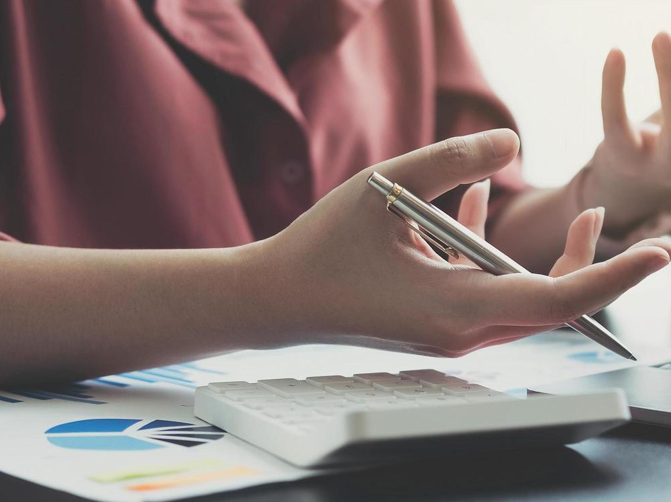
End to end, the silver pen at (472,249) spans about 124 mm.
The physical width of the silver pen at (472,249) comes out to 9 mm.
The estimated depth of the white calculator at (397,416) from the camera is 463 mm.
